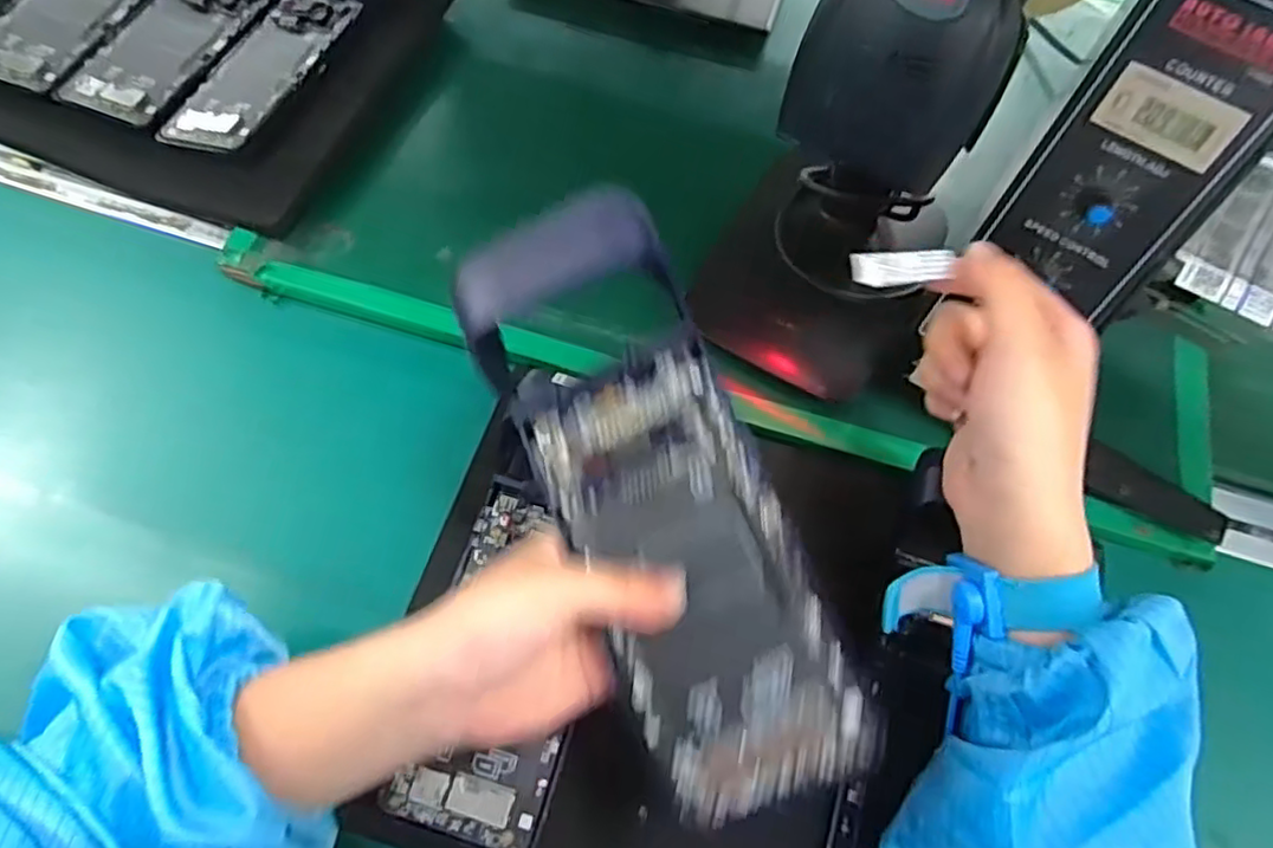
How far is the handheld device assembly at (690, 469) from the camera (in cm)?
27.5
